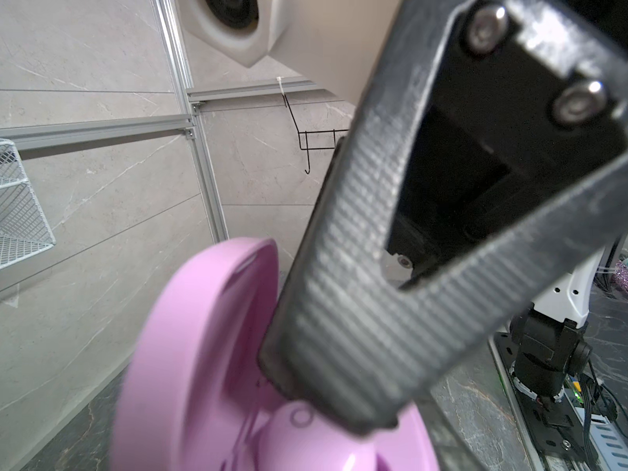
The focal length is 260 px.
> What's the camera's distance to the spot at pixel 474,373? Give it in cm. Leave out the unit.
45.4
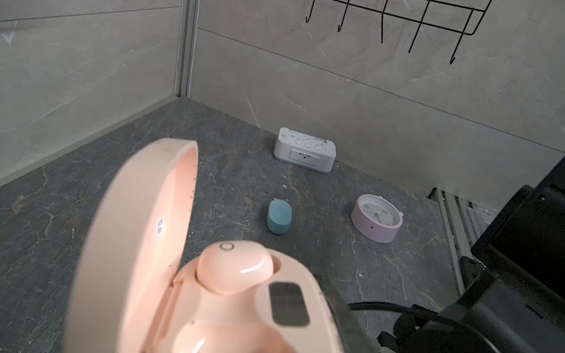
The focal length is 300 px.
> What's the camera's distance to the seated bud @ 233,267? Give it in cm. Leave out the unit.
8.1
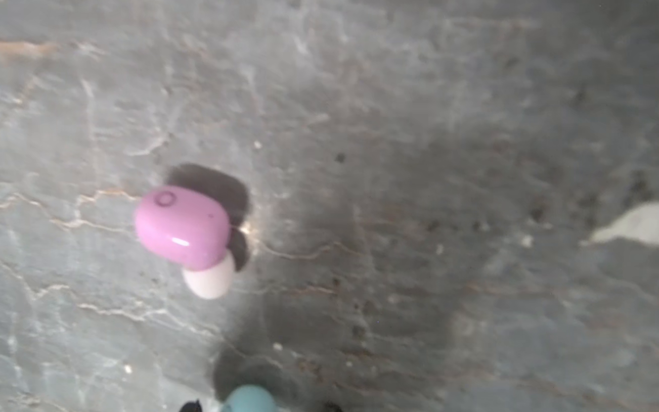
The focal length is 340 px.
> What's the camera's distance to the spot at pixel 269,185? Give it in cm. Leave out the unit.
7.6
